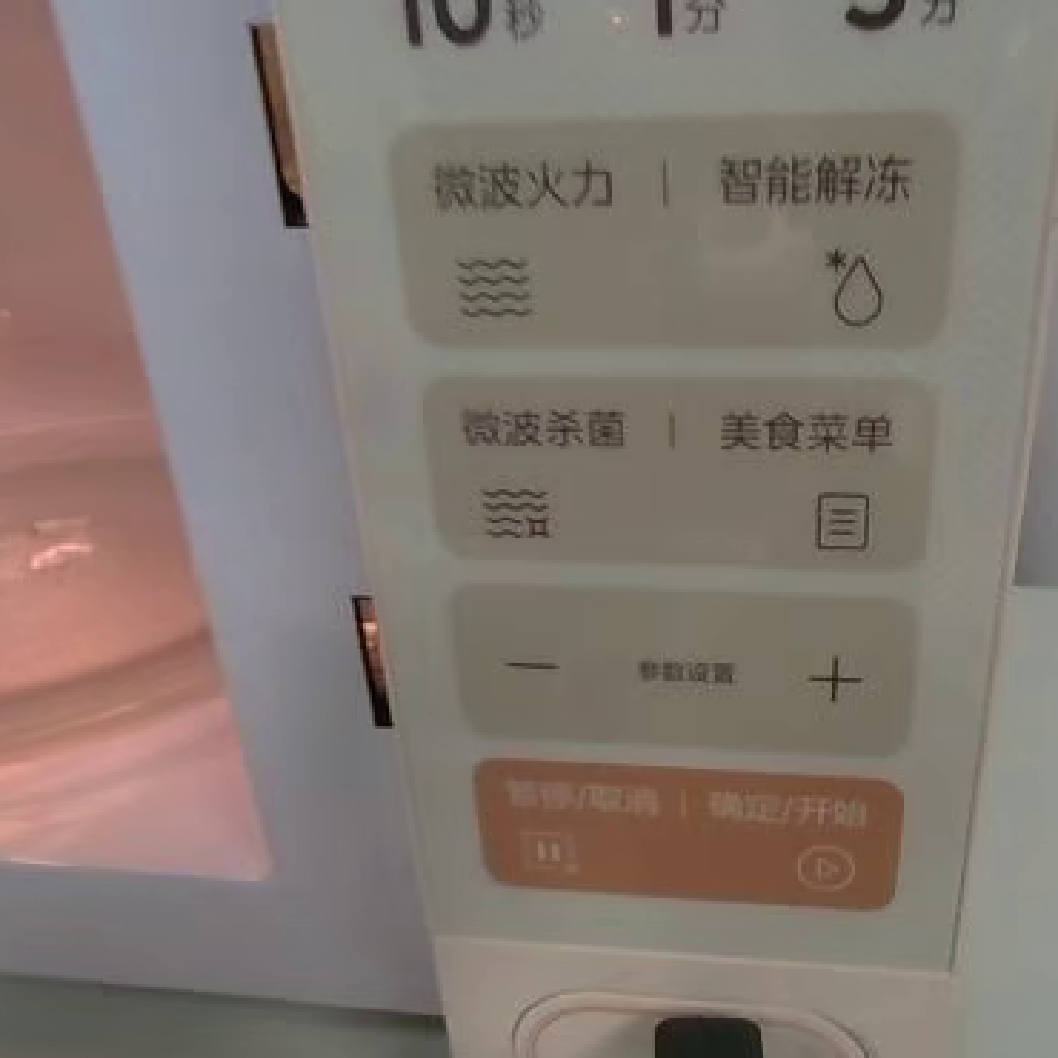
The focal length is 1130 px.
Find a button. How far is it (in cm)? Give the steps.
Location: (756, 673)
Edge pixels: (459, 663), (914, 678)
Span in pixels = √((914 - 459)² + (678 - 663)²) = 455 px
Actual span ≈ 5.8 cm
Distance = focal length × actual span / span in pixels = 1130 × 5.8 / 455 = 14.4 cm
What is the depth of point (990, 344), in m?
0.118
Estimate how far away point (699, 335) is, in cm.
12.1
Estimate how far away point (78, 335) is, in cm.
45.8
